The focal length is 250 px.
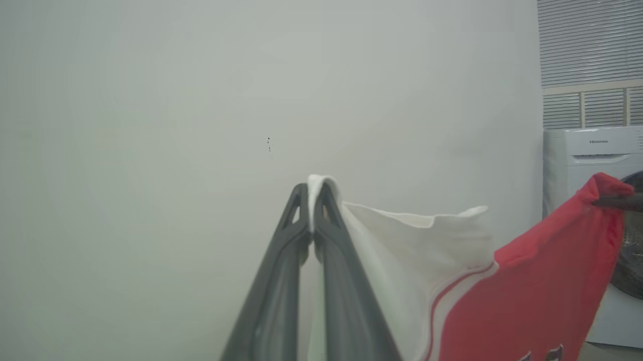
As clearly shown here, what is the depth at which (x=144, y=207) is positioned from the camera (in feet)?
1.803

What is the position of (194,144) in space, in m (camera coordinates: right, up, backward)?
(-0.304, 0.063, -0.584)

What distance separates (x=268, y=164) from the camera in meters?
0.639

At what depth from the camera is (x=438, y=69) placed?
812 mm

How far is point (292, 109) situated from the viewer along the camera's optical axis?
0.661 metres

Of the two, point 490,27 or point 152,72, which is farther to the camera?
point 490,27

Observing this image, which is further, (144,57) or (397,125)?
(397,125)

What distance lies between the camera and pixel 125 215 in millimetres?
538

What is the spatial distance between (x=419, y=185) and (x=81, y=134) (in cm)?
88.8

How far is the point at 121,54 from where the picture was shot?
539 mm

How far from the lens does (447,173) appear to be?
2.705ft

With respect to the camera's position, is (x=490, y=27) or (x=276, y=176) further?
(x=490, y=27)

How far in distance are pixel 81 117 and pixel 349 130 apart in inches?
25.17

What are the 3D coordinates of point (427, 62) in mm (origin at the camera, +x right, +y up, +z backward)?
(351, 358, -807)

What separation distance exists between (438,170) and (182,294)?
81.5cm

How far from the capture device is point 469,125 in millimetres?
860

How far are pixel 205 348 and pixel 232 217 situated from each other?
1.073ft
